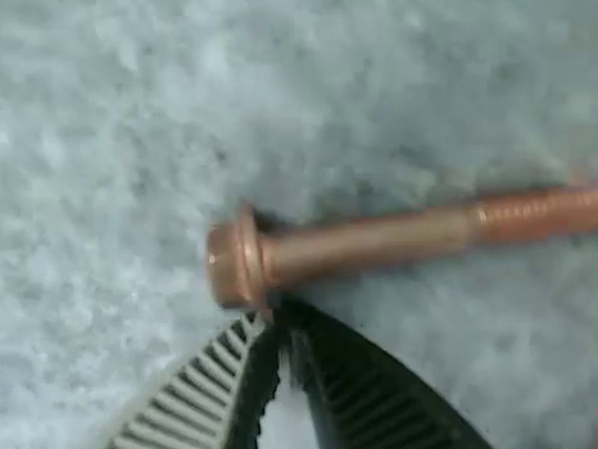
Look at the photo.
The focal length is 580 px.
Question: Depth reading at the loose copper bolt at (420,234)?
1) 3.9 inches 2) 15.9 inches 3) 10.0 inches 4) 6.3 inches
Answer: 1

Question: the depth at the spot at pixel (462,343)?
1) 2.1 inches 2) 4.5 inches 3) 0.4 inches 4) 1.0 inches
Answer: 2

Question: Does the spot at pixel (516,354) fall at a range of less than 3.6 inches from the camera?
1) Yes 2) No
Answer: 2

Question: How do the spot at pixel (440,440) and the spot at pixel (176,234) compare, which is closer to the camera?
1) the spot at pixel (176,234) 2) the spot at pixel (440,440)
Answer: 2

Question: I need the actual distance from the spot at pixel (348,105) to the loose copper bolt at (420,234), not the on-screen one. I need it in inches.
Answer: 1.0 inches

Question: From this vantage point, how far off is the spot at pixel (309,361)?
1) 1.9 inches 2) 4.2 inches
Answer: 2

